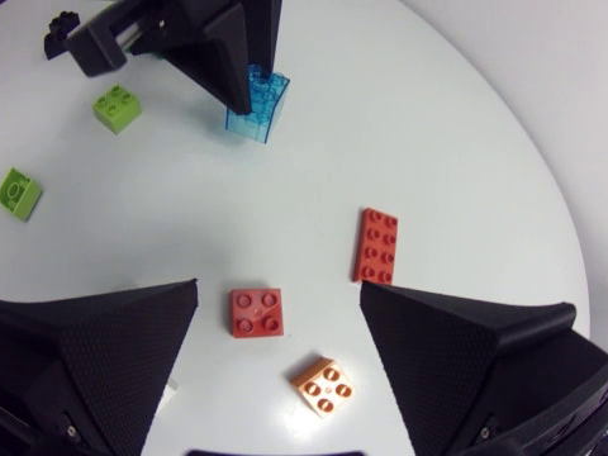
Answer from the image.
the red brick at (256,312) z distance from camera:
0.173 metres.
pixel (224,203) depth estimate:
0.208 metres.
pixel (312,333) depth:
0.199 metres.
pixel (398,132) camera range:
0.293 metres.
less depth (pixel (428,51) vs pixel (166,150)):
Pixel (166,150).
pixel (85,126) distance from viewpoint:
0.186 metres.
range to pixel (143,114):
0.207 metres.
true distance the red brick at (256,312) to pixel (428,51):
0.493 metres.
